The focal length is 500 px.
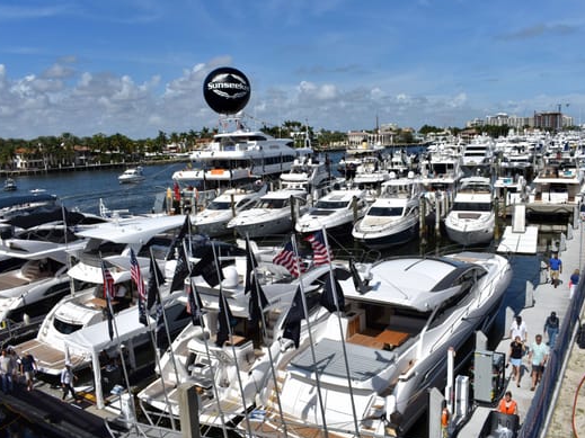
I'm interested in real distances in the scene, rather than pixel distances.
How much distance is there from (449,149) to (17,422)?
187ft

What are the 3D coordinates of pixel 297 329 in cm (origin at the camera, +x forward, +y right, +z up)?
(907, 8, -201)

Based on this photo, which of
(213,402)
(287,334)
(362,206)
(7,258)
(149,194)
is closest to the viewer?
(287,334)

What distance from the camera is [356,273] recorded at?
11007mm

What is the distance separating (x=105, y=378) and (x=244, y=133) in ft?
103

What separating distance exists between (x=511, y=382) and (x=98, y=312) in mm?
10902

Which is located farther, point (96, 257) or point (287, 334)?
point (96, 257)

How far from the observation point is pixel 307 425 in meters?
9.17

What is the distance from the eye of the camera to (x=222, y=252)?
16206mm

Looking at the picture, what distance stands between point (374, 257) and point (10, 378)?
18298mm

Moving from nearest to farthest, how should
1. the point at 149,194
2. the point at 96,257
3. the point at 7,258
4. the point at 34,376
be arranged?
the point at 34,376 → the point at 96,257 → the point at 7,258 → the point at 149,194

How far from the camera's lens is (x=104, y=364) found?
13673 mm

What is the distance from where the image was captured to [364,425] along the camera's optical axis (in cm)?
899

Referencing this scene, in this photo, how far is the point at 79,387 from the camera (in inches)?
514

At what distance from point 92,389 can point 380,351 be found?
769 cm

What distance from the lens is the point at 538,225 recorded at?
33114mm

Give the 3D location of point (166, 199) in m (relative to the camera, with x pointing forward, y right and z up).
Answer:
(41.10, -10.36, 1.58)

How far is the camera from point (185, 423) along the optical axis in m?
7.83

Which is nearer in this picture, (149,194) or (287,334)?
(287,334)

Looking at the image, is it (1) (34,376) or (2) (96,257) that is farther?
(2) (96,257)

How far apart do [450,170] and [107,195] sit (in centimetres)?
4282

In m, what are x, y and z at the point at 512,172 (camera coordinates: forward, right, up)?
(47.32, 21.17, 4.45)

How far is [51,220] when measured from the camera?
77.8 feet
